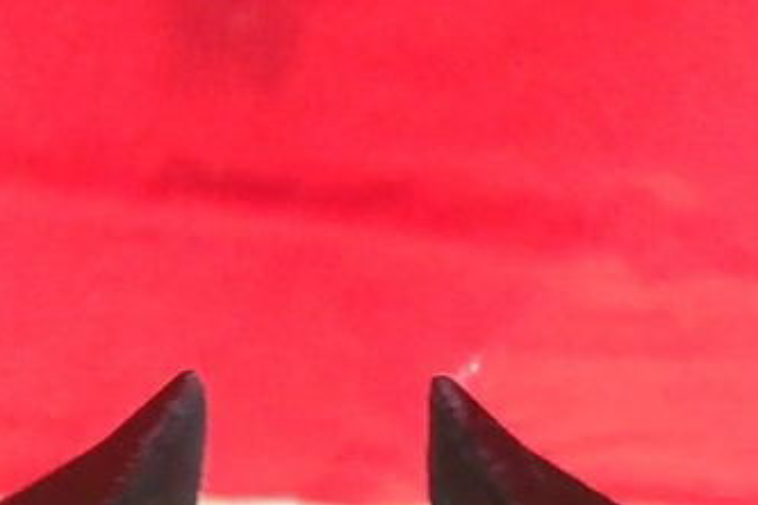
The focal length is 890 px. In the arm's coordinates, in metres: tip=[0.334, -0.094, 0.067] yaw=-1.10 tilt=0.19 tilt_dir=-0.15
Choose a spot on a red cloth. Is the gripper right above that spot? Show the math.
Red cloth: pixel (317, 67)
Spot straight below the gripper: (287, 202)
Error right in the image ≈ 0.007 m
Error up in the image ≈ 0.032 m
Image right, in the arm's axes = (cos(yaw), sin(yaw)) = (cos(-1.10), sin(-1.10)) = (0.454, -0.891)
Image up, in the arm's axes = (-sin(yaw), cos(yaw)) = (0.891, 0.454)
Move = error right * image right + error up * image up = 0.007 * (0.454, -0.891) + 0.032 * (0.891, 0.454) = (0.032, 0.008) m
Goal = tip + move = (0.334, -0.094) + (0.032, 0.008) = (0.366, -0.086) m
Length of the move = sqrt(0.032^2 + 0.008^2) = 0.033 m
Lined up (within 0.02 m)? 0.033 >= 0.02, so no
